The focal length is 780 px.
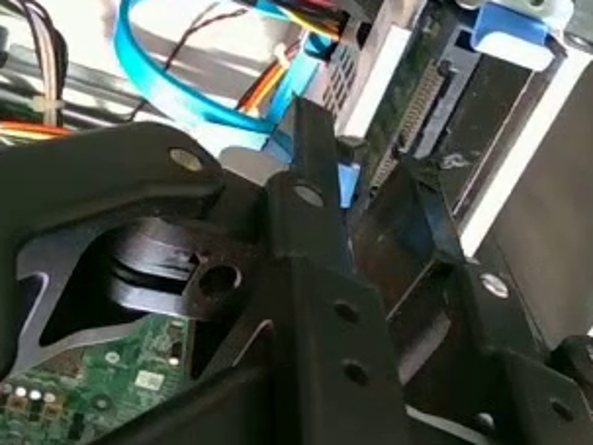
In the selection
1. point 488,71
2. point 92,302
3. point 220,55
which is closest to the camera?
point 92,302

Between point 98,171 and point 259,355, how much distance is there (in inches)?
1.24

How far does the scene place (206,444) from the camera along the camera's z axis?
7.5cm

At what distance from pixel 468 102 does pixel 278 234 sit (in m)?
0.091

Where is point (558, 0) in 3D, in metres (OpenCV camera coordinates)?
(0.055, -0.047, 0.163)

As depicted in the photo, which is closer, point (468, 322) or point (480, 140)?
point (468, 322)

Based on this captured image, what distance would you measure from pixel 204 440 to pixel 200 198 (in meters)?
0.041

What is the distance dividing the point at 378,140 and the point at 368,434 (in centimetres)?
12.6

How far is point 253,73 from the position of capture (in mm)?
336

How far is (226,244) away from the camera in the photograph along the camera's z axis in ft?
0.366

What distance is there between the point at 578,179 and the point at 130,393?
0.257m

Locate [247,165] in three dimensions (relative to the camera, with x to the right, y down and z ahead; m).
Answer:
(-0.009, -0.010, 0.139)

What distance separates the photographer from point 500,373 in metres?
0.102

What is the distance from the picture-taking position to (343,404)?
3.09 inches

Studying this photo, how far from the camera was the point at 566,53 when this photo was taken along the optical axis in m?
0.174

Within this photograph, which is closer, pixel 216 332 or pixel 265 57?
pixel 216 332

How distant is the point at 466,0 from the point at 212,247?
90 mm

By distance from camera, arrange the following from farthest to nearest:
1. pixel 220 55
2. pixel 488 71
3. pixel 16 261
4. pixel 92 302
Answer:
pixel 220 55
pixel 488 71
pixel 92 302
pixel 16 261

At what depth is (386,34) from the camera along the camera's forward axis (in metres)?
0.182

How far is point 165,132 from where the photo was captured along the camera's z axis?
0.115 metres

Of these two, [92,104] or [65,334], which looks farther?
[92,104]

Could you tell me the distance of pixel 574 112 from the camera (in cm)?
28.5

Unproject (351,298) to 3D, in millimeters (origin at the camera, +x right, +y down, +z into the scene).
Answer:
(7, 9, 96)
